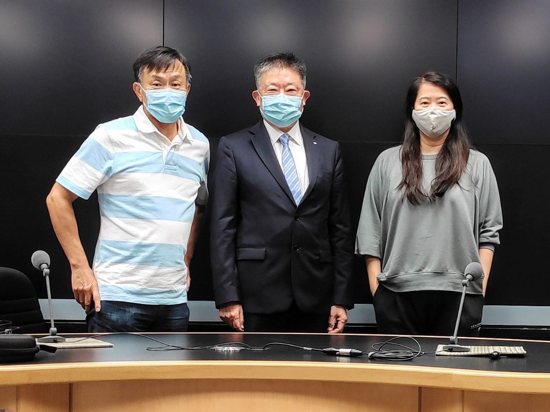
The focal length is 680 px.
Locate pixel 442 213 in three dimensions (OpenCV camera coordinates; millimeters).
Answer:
(688, 32, 2796)

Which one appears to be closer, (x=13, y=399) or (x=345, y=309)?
(x=13, y=399)

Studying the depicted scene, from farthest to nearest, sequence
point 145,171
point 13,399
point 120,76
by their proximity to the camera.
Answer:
point 120,76
point 145,171
point 13,399

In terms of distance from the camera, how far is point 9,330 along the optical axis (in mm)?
2049

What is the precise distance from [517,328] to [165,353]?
7.29 feet

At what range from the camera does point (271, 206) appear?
285 centimetres

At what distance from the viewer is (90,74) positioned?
340cm

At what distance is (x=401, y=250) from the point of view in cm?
280

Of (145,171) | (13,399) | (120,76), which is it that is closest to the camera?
(13,399)

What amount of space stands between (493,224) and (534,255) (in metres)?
0.72

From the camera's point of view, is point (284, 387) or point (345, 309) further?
point (345, 309)

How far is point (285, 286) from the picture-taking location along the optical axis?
2836 mm

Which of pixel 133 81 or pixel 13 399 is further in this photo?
pixel 133 81

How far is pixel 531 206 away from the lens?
344 cm

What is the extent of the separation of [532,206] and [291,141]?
133 cm

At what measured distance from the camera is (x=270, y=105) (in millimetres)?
2904

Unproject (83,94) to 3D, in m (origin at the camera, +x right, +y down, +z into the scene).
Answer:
(-0.96, -0.56, 3.40)

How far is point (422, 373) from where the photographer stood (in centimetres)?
159

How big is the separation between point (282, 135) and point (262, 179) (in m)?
0.25

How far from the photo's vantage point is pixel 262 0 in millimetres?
3427

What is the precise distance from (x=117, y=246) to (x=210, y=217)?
2.53 ft

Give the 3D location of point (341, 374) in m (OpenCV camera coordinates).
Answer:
(0.16, 0.40, 1.62)

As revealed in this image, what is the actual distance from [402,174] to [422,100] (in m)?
0.34
